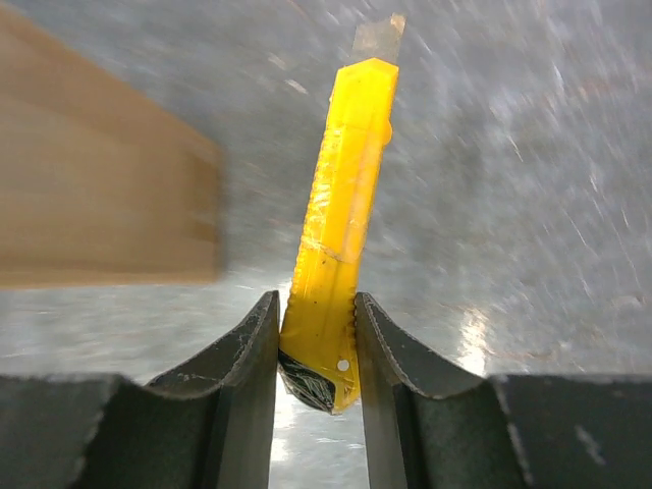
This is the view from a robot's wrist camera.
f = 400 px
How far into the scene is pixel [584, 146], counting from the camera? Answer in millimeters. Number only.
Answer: 237
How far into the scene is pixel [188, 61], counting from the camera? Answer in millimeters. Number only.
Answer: 308
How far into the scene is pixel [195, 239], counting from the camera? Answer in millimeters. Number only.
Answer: 253
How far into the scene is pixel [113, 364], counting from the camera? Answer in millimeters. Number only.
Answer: 304
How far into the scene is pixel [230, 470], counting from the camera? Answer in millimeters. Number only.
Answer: 65
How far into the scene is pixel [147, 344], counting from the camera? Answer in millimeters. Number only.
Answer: 298
